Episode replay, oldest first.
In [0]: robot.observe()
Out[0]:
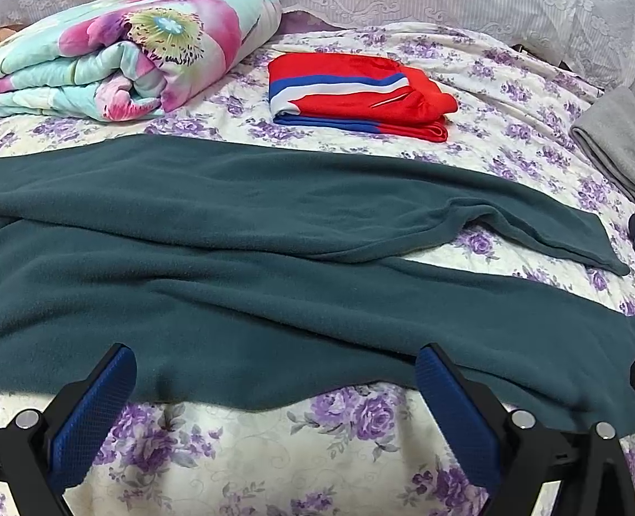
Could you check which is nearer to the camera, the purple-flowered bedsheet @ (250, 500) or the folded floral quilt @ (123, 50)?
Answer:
the purple-flowered bedsheet
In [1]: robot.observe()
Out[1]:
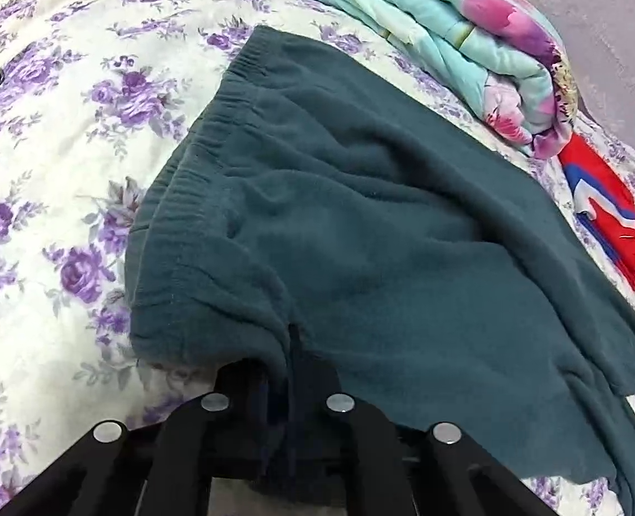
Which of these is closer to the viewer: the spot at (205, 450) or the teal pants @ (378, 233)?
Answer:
the spot at (205, 450)
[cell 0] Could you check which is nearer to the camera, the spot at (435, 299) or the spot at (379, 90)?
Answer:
the spot at (435, 299)
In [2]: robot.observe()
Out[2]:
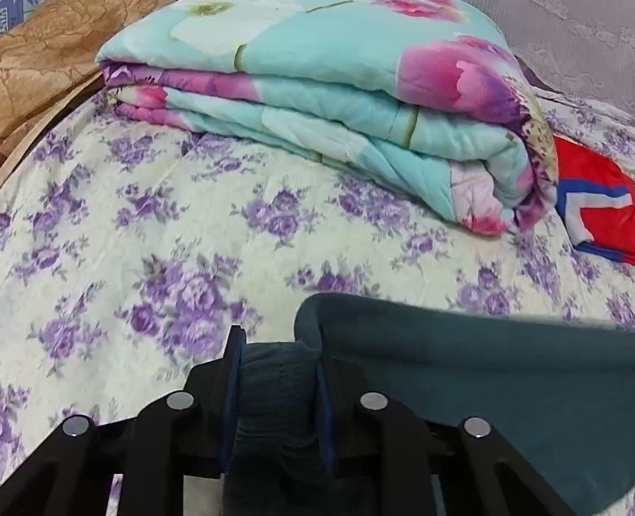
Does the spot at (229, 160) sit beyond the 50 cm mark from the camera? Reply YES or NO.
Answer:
NO
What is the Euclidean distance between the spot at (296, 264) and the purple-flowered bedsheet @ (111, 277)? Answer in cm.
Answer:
11.6 cm
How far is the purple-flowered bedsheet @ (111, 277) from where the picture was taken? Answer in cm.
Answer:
17.8 cm
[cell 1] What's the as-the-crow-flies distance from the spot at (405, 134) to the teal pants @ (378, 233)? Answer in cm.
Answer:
6.0 cm
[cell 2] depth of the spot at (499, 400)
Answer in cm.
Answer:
15.2 cm
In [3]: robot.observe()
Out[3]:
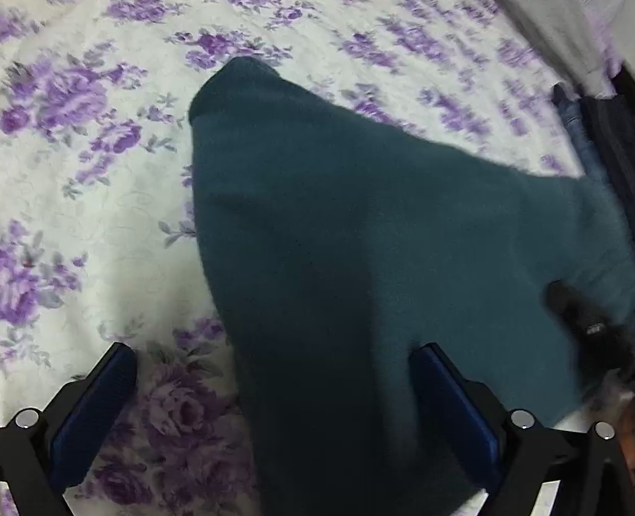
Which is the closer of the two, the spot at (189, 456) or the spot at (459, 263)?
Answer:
the spot at (189, 456)
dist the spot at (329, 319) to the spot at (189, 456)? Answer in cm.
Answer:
6.8 cm
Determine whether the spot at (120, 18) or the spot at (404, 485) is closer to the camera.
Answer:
the spot at (404, 485)
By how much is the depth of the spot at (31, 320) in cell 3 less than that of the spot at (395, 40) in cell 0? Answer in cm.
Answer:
42.0 cm
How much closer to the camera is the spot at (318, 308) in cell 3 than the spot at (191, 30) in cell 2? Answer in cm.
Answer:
11.8 cm
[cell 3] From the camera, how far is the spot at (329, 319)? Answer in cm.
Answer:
11.8 cm
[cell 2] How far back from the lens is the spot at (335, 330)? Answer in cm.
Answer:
14.4 cm
